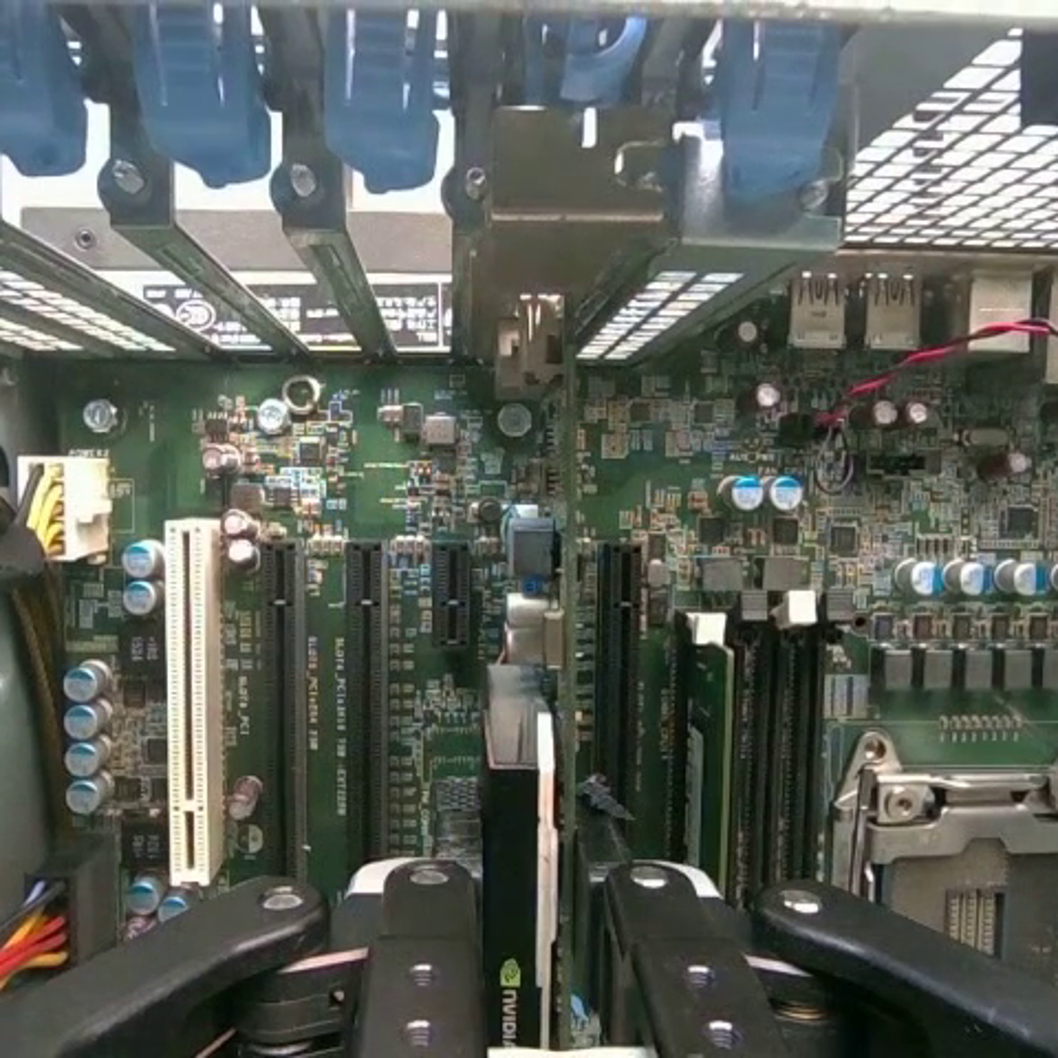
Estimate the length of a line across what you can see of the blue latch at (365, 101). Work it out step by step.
Actual size ~ 1.1 cm
Edge pixels: (324, 102), (432, 100)
Apparent size = sqrt((432 - 324)**2 + (102 - 100)**2) = 108 px
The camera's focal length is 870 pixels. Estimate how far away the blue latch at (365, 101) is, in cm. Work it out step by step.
Depth = focal length * actual size / apparent size = 870 * 1.1 / 108 = 8.9 cm
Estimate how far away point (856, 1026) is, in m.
0.092
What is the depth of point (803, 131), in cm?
9.2
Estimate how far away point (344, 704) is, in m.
0.214
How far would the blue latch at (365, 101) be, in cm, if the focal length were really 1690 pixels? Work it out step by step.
Depth = focal length * actual size / apparent size = 1690 * 1.1 / 108 = 17.2 cm
